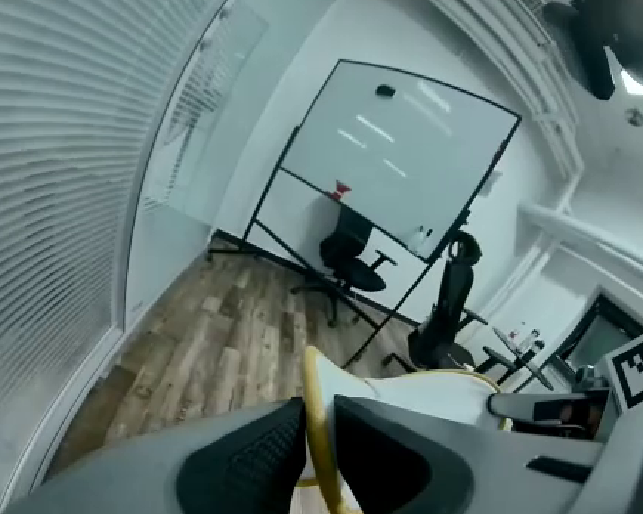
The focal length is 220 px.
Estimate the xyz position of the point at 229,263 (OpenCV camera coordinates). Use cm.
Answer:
(-70.9, 4.0, 164.2)

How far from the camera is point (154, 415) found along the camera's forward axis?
1.654 ft

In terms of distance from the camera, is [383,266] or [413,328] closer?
[383,266]

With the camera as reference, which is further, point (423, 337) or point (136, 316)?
point (423, 337)

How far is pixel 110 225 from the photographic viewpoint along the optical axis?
1.518 feet

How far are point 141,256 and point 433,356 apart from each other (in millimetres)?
1549

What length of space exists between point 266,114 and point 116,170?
154.3cm

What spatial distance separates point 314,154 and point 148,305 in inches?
51.53

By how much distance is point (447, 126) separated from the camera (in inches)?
41.06

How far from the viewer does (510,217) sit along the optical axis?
2326 mm

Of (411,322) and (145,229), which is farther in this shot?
(411,322)

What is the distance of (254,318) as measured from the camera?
4.134 feet

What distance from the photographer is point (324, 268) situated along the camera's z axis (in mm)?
2200

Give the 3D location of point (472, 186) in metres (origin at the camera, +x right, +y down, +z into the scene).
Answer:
(0.729, -0.361, 0.974)

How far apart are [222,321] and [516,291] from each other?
3.348 m

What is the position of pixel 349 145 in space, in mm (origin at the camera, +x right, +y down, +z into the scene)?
(173, -685, 1315)

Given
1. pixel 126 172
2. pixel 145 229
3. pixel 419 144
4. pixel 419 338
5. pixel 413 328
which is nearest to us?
pixel 126 172

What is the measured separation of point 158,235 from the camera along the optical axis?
78.4 cm

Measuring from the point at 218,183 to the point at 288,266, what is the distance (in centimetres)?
107.5

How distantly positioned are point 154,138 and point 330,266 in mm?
1419

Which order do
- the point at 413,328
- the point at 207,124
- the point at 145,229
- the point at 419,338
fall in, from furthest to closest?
the point at 413,328 → the point at 419,338 → the point at 207,124 → the point at 145,229

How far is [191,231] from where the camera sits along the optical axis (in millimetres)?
1169

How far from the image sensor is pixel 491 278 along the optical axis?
2.587m
